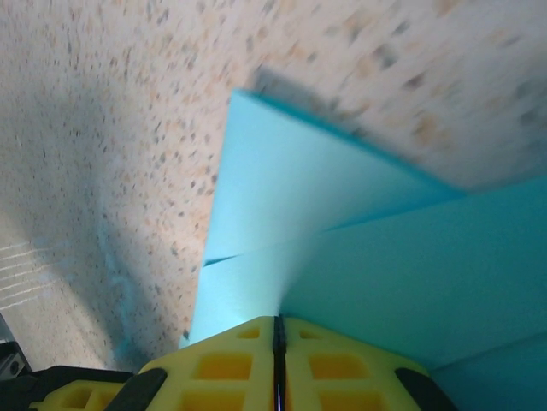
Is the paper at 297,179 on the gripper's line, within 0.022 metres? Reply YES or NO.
NO
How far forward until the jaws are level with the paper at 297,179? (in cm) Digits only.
0.6
